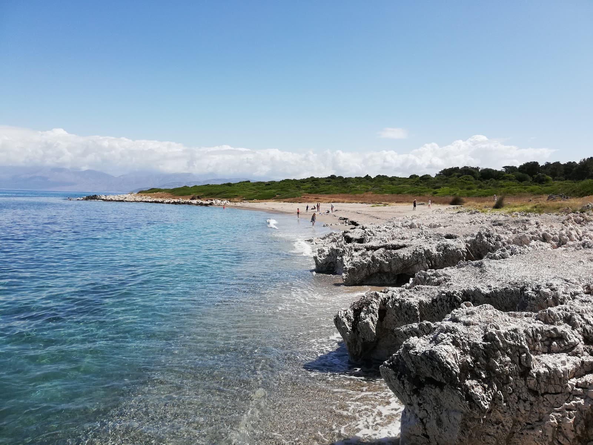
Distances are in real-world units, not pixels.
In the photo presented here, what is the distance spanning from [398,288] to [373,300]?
1160 millimetres

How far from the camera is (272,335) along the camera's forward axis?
997cm

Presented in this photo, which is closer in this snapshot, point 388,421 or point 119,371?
point 388,421

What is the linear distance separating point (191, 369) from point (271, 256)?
14.3m

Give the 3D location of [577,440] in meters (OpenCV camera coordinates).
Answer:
(3.32, 2.57, 4.51)

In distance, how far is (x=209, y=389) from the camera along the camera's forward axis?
7328mm

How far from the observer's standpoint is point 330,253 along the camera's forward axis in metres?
17.3

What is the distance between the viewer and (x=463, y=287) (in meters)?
7.79

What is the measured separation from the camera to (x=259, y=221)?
162 ft

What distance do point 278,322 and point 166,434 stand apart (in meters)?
5.22

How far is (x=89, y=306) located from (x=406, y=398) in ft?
37.5

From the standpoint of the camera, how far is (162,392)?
286 inches

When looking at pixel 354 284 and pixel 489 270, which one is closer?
pixel 489 270

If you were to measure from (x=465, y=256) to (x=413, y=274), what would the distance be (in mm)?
1968

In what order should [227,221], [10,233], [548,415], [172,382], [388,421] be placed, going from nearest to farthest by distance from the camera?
[548,415]
[388,421]
[172,382]
[10,233]
[227,221]

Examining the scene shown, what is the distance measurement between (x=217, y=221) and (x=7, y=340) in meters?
38.6

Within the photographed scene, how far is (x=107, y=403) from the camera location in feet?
22.8

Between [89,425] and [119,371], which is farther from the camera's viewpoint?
[119,371]

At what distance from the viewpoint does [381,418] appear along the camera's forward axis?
6.17 m

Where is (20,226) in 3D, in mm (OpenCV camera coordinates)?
(-28657, 366, 39719)

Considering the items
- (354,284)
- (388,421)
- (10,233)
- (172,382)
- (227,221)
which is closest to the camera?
(388,421)

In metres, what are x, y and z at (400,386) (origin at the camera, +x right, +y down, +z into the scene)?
(1.41, 2.24, 5.21)

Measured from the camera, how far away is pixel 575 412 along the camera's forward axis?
15.0ft
